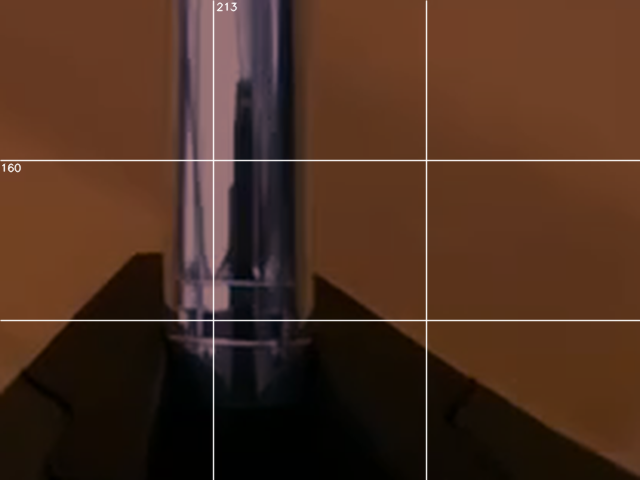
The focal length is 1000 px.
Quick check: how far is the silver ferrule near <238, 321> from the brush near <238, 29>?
2.4 cm
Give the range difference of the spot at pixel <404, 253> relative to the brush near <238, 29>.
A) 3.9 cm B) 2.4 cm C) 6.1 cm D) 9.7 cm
D)
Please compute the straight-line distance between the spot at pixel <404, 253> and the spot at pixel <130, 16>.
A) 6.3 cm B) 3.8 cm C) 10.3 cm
A)
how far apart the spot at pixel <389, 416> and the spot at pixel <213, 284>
1.8 cm
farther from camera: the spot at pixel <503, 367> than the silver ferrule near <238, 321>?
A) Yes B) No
A)
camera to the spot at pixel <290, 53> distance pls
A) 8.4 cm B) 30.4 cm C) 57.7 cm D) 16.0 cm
A)
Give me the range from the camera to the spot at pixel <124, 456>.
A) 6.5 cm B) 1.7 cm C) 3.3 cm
A)
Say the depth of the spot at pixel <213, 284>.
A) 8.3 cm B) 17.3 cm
A)
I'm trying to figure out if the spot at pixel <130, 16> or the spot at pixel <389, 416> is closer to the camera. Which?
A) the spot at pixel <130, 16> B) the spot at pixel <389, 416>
B)
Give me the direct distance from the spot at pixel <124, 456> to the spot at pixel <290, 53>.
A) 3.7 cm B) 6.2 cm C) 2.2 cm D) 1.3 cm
A)
